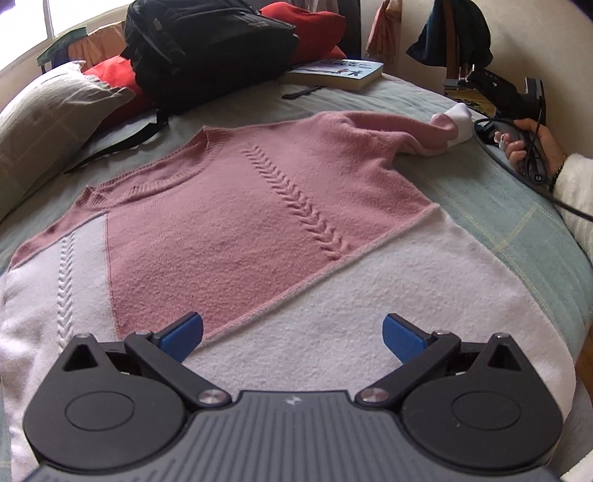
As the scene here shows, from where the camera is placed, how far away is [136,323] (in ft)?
0.546

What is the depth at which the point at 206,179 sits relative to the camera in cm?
27.4

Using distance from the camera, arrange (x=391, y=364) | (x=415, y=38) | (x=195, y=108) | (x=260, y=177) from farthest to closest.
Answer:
(x=415, y=38) > (x=195, y=108) > (x=260, y=177) > (x=391, y=364)

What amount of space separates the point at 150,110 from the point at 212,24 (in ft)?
0.800

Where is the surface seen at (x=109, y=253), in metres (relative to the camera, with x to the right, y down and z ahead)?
(-0.167, 0.003, 0.210)

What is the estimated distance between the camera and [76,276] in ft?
0.639

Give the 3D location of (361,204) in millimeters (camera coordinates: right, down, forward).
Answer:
(58, -39, 229)

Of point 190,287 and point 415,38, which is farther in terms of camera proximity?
point 415,38

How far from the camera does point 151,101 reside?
0.484 m

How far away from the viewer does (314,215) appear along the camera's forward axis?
0.222 metres

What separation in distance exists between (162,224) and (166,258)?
0.147ft

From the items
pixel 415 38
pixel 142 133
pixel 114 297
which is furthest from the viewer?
pixel 415 38

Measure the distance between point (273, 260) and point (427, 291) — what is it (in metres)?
0.111

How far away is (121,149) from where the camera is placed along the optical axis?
387 mm

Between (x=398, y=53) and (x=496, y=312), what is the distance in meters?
2.019

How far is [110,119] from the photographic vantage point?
0.441 m

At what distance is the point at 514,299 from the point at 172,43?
1.948ft

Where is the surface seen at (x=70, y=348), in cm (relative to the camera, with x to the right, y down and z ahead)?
(-7.6, 3.4, 6.6)

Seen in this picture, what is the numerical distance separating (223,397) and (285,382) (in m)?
0.089

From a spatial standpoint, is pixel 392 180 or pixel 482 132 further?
pixel 482 132

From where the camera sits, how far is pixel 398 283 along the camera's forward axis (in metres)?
0.179

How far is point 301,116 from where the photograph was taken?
15.31 inches

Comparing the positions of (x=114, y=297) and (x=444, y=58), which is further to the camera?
(x=444, y=58)
